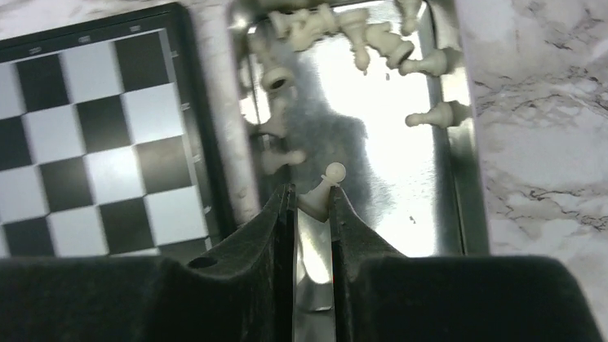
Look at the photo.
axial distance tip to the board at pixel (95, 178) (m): 0.043
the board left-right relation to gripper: left
